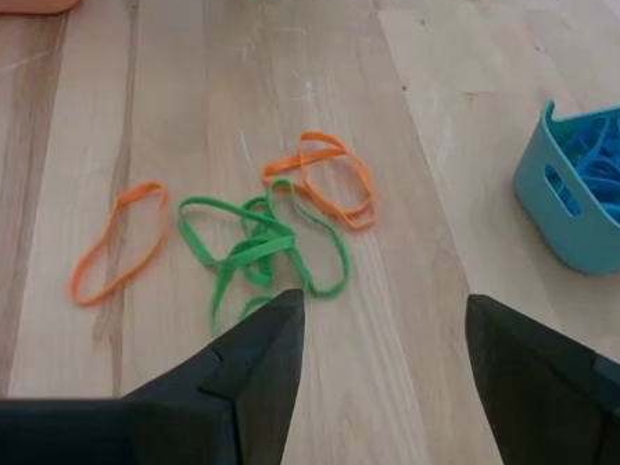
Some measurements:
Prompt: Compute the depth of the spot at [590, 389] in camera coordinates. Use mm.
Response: 60

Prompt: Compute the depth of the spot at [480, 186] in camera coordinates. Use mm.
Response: 289

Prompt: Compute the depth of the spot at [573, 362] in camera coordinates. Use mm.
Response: 68

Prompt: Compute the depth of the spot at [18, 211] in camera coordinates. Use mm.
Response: 257

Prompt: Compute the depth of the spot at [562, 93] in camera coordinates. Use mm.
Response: 340

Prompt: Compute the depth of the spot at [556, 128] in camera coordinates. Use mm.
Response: 274

